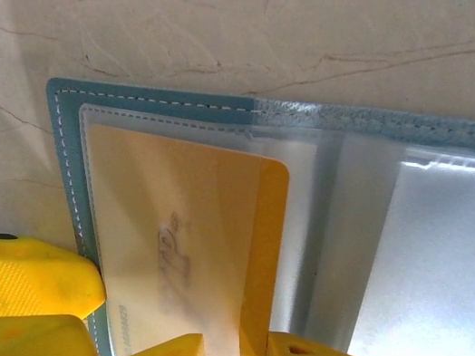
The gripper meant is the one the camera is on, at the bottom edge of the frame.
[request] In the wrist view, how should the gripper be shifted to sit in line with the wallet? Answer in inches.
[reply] Right 1.1 in, up 1.3 in.
